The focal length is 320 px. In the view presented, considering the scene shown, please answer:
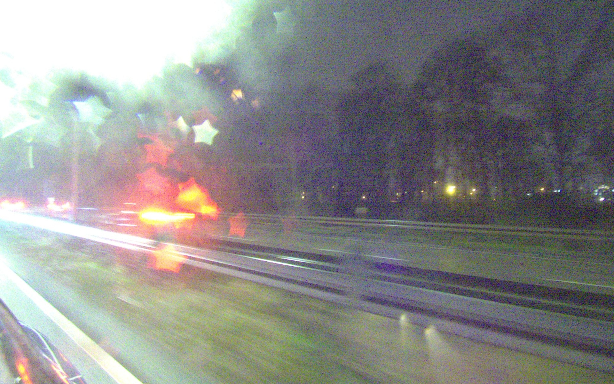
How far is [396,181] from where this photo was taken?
29.8m

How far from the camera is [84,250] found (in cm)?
826

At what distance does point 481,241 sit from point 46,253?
13.5m

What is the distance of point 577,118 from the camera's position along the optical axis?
70.6ft

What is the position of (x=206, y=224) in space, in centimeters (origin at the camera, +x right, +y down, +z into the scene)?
(-357, 121, 1189)

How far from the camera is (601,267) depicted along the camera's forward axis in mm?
7820

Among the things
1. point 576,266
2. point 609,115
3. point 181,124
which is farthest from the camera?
point 181,124

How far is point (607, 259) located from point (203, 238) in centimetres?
1270

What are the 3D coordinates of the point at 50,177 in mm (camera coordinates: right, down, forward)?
(-52892, -2657, 66930)

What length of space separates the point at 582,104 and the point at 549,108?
3104 mm

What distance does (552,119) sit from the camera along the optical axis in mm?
25791

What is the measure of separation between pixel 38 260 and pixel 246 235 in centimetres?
794

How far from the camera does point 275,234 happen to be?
49.5 ft

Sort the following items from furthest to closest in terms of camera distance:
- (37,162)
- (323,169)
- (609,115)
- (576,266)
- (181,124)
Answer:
(37,162)
(181,124)
(609,115)
(323,169)
(576,266)

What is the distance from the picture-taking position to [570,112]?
20975 millimetres

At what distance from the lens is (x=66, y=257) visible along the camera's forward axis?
312 inches

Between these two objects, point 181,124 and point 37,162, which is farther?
point 37,162

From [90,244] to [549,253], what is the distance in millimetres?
12883

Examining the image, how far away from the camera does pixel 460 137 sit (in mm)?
25627

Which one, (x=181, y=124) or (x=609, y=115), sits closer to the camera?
(x=609, y=115)

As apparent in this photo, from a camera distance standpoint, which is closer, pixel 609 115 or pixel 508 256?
pixel 508 256

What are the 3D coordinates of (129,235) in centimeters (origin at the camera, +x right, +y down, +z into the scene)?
(-338, 85, 625)

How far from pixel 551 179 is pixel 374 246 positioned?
1876cm
